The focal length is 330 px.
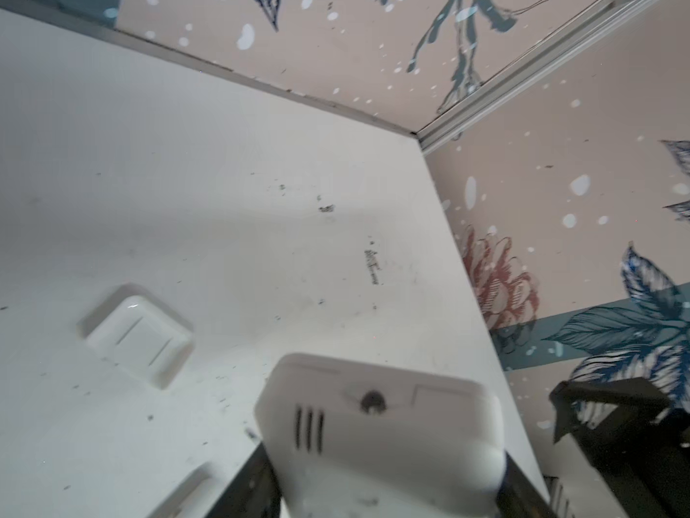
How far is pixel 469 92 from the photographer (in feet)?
2.074

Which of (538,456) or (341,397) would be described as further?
(538,456)

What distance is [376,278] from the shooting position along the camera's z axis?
0.434 metres

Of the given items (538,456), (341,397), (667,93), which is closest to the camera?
(341,397)

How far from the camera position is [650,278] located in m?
0.496

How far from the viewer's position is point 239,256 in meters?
0.309

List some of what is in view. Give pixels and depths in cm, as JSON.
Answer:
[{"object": "white remote control", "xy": [378, 430], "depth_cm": 6.2}, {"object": "table", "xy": [205, 189], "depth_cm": 30.7}]

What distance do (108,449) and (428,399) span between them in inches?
8.88

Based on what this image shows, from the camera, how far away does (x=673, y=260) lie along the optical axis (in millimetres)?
475

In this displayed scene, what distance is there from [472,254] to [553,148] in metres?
0.246

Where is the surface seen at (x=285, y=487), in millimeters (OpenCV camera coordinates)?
(-14, 52, 82)

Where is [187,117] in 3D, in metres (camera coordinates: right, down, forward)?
(-0.142, -0.122, 0.320)

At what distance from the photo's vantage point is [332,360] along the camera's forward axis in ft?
0.245

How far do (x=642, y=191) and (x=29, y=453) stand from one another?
74.5cm

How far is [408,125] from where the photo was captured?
689 mm

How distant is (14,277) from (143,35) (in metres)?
0.246

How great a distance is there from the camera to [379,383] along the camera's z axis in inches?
2.67

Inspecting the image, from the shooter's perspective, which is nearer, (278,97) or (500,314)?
(278,97)
